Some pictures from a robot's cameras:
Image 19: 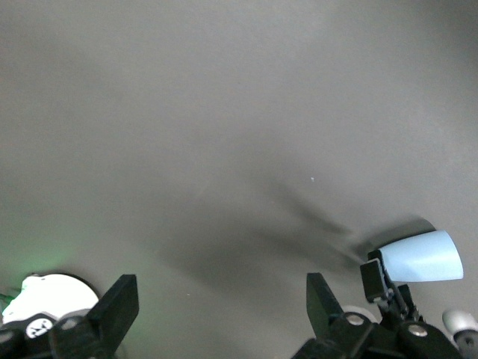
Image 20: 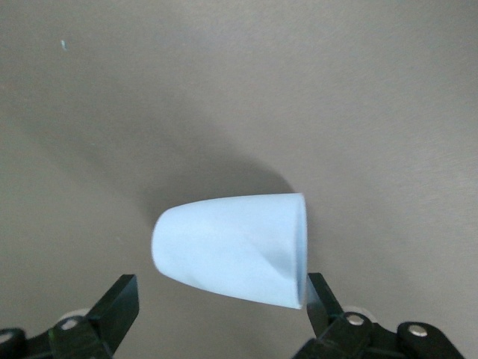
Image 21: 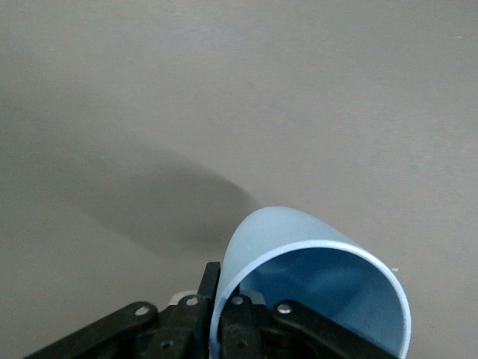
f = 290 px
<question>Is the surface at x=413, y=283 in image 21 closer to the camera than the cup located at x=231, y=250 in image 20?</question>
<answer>no</answer>
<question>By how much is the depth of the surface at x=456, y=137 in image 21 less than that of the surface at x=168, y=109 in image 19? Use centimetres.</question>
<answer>19.5</answer>
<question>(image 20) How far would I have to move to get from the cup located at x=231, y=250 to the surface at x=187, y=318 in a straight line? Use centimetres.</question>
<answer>14.5</answer>
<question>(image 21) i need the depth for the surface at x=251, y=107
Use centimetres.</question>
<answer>24.1</answer>
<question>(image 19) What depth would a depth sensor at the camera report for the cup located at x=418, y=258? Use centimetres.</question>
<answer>45.4</answer>
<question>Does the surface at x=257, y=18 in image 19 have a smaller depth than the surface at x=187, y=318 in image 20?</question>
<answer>no</answer>
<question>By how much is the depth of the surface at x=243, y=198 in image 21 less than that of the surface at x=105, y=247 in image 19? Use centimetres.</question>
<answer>30.2</answer>
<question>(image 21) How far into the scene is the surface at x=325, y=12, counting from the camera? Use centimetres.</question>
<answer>22.7</answer>
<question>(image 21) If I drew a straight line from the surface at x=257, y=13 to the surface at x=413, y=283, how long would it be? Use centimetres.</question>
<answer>28.0</answer>
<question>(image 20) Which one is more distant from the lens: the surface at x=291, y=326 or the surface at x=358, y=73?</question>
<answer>surface at x=291, y=326</answer>
